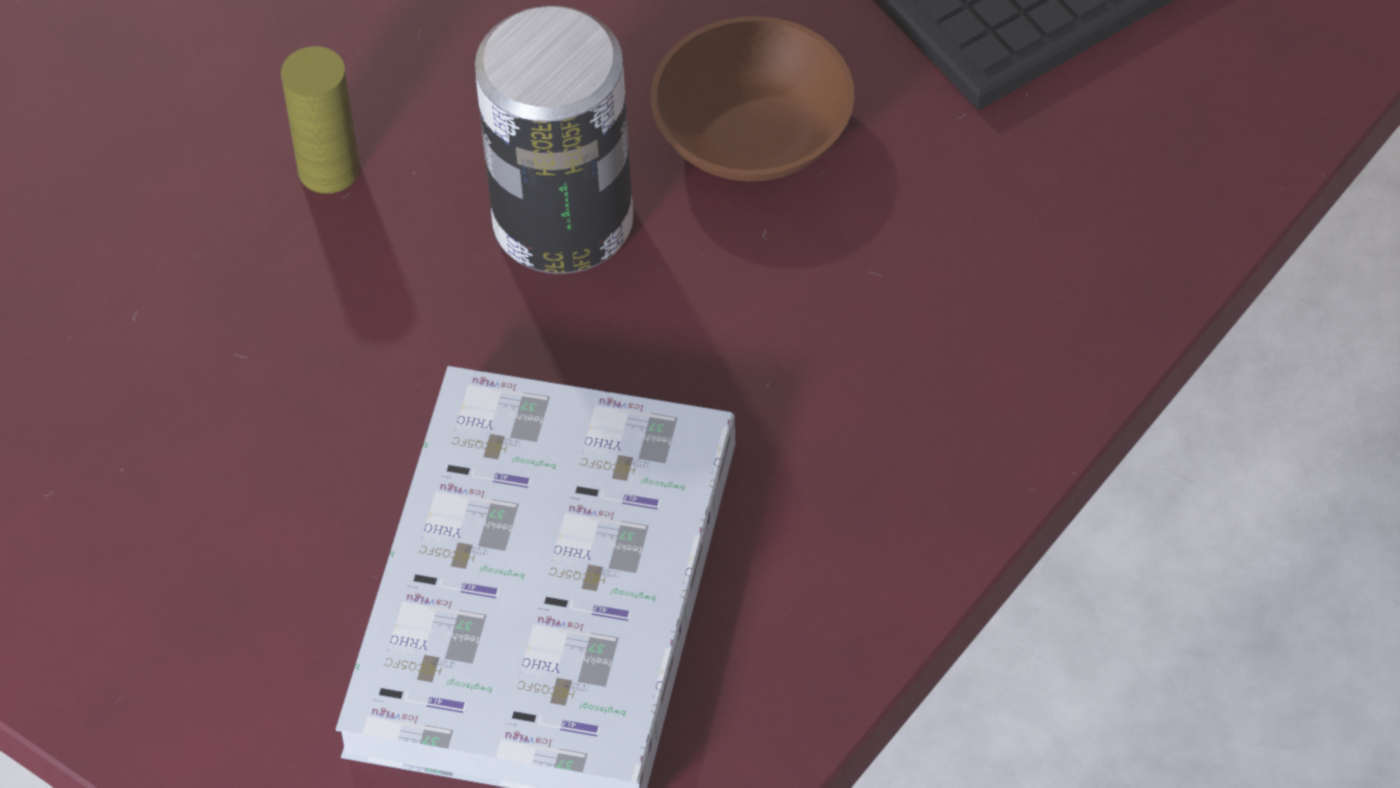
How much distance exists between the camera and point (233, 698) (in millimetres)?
1803

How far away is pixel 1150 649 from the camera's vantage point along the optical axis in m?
2.678

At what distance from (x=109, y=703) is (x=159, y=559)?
0.249ft

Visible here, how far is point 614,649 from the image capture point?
5.852 ft

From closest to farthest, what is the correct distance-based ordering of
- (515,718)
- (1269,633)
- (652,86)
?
(515,718) → (652,86) → (1269,633)

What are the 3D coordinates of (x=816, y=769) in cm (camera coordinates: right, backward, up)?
(5.0, -177.5, -16.1)

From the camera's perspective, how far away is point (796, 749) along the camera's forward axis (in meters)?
1.781

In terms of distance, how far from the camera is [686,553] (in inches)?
71.29

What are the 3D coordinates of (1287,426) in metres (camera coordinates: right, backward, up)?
(0.394, -2.774, -0.022)

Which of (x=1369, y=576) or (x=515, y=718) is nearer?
(x=515, y=718)

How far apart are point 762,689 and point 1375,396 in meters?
1.084

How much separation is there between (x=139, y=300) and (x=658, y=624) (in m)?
0.314

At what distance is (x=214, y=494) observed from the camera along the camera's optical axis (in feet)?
6.119

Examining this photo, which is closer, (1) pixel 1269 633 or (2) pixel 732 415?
(2) pixel 732 415

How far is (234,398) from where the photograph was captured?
1895 millimetres

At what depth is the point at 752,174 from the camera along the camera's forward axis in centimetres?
192.4

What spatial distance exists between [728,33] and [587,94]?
0.537 ft
